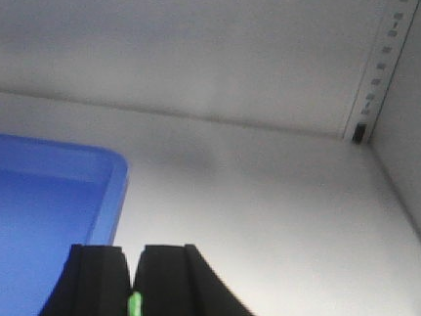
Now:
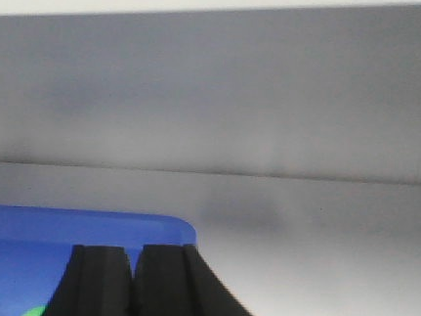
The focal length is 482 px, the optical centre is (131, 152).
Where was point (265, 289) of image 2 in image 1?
[188, 221]
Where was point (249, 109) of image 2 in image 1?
[192, 49]
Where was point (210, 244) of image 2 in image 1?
[142, 180]
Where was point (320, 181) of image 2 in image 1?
[251, 127]
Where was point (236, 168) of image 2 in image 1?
[174, 108]
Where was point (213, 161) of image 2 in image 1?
[152, 99]
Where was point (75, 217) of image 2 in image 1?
[7, 142]
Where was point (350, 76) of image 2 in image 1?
[291, 26]
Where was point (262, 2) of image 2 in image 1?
out of view
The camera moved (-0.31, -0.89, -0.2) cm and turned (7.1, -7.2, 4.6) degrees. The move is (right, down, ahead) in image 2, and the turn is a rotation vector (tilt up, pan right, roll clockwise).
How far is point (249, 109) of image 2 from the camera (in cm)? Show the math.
Match in image 1: (192, 49)
Lens distortion: small
Corrected for the turn = (192, 49) rotated by (-7.1, 7.2, -4.6) degrees = (247, 102)
Parallax in y = 102 - 109 = -7 px, too small to triangulate
Depth ≈ 62.7 cm
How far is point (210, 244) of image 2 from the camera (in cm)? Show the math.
Match in image 1: (142, 180)
Lens distortion: small
Corrected for the turn = (142, 180) rotated by (-7.1, 7.2, -4.6) degrees = (208, 238)
Parallax in y = 238 - 244 = -6 px, too small to triangulate
Depth ≈ 51.0 cm
